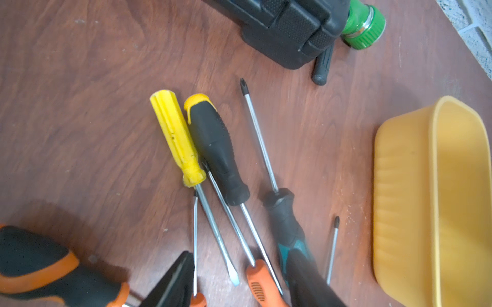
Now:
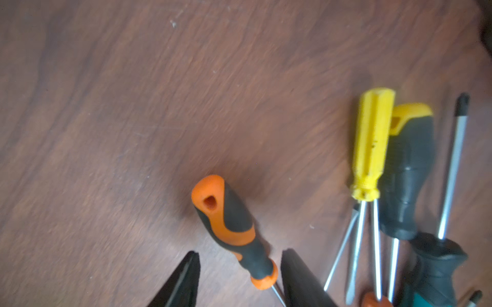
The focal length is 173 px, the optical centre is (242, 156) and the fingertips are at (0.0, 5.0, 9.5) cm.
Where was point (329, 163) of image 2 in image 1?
[157, 165]
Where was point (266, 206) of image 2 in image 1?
[101, 232]
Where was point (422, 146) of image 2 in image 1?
[210, 124]
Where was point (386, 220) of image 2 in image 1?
[224, 193]
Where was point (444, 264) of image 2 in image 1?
[282, 208]
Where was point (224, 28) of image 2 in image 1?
out of view
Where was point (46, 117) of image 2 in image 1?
out of view
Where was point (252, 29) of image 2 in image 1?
[12, 70]
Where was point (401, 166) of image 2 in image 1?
[204, 145]
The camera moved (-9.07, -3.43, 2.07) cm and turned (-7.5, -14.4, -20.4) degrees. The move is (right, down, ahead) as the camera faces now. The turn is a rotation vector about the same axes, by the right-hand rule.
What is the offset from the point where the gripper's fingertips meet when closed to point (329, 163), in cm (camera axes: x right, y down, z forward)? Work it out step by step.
In image 1: (157, 165)
Lens distortion: small
With the camera's turn undone = (157, 165) rotated by (7.5, 14.4, 20.4) degrees = (210, 122)
Parallax in x = 210 − 329 = -119 px
Pixels from centre = 210 − 242 = -32 px
Depth = (focal length × move right − pixels from centre × move ahead) / parallax = (173 × (-9.07) − (-32) × 2.07) / (-119) = (-1569.11 − (-66.24)) / (-119) = -1502.87 / (-119) = 12.6 cm
Right of the camera = (x − centre x) × depth / focal length = (329 − 242) × 12.6 / 173 = 6.3 cm
Down from the camera = (y − centre y) × depth / focal length = (163 − 156) × 12.6 / 173 = 0.5 cm
From the fingertips = (right, down, depth) − fingertips = (6.3, 0.5, 12.6) − (0.0, 5.0, 9.5) = (6.3, -4.5, 3.1) cm
Between the fingers? no
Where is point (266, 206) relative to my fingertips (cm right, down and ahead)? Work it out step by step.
In image 1: (101, 232)
Lens distortion: small
With the camera's turn undone = (101, 232) rotated by (7.5, 14.4, 20.4) degrees = (154, 161)
Parallax in x = 154 − 266 = -112 px
Pixels from centre = 154 − 242 = -88 px
Depth = (focal length × move right − pixels from centre × move ahead) / parallax = (173 × (-9.07) − (-88) × 2.07) / (-112) = (-1569.11 − (-182.16)) / (-112) = -1386.95 / (-112) = 12.4 cm
Right of the camera ≈ 1.7 cm
Down from the camera ≈ 3.4 cm
From the fingertips = (right, down, depth) − fingertips = (1.7, 3.4, 12.4) − (0.0, 5.0, 9.5) = (1.7, -1.6, 2.9) cm
Between the fingers? no
